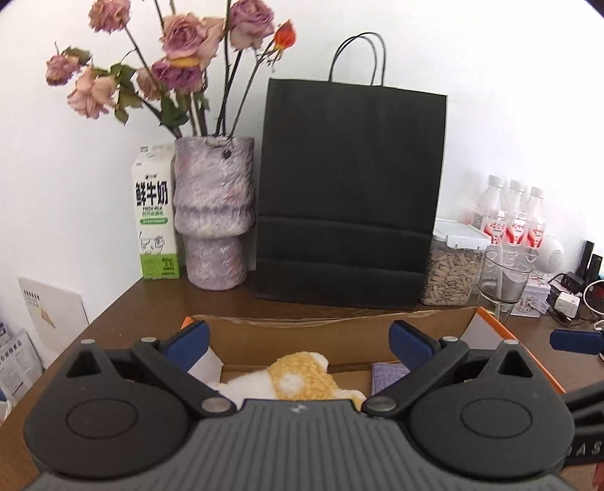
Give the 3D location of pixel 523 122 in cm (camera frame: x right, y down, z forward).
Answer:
(45.6, -26.6, 39.3)

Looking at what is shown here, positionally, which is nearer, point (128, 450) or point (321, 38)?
point (128, 450)

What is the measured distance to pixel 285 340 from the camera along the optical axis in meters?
0.272

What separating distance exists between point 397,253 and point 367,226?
61mm

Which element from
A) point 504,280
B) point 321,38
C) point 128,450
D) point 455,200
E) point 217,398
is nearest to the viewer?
point 128,450

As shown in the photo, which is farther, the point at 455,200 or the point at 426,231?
the point at 455,200

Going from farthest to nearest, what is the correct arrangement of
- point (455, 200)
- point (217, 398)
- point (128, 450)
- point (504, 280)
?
point (455, 200) > point (504, 280) > point (217, 398) > point (128, 450)

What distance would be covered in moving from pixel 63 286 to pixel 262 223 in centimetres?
72.0

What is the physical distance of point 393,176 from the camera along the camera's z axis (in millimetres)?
360

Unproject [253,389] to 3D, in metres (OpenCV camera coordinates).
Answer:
(-0.036, 0.105, 0.199)

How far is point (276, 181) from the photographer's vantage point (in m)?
0.381

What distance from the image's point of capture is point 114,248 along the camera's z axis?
1.856 ft

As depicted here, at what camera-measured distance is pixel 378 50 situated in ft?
1.273

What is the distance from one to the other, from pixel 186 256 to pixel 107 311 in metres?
0.166

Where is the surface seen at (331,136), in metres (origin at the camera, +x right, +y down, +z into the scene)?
(0.043, -0.157, 0.356)

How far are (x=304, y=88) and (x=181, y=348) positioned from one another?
1.175 ft

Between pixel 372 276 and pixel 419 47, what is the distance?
42.2 cm

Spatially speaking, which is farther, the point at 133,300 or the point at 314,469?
the point at 133,300

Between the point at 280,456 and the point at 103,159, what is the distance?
2.203 ft

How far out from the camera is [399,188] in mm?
363

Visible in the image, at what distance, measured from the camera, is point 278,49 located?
227mm

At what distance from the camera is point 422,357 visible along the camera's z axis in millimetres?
102

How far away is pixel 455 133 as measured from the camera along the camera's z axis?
42.7 cm
